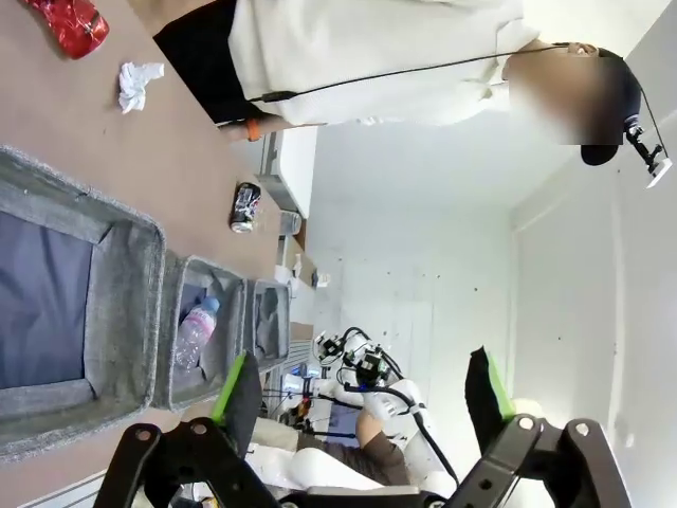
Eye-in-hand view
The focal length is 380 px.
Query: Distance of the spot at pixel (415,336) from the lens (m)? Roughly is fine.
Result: 3.68 meters
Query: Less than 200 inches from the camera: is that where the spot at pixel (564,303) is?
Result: yes
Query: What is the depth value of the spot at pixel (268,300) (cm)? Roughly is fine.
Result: 107 centimeters
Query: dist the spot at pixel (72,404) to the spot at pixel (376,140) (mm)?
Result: 2888 millimeters
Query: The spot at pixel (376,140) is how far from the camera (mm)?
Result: 2936 millimeters
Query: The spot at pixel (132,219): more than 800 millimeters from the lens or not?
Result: no
